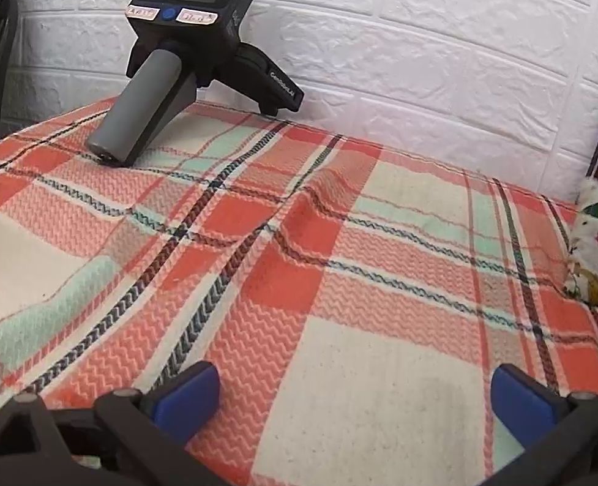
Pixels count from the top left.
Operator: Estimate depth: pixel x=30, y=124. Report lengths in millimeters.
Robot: 514 mm
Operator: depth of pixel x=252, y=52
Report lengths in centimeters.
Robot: 32.5 cm
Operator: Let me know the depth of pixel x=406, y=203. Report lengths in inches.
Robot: 11.4 in
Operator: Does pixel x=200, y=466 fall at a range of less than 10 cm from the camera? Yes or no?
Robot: yes
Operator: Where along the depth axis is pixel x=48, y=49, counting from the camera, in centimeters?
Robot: 46.0 cm
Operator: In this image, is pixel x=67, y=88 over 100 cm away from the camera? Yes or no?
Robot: no
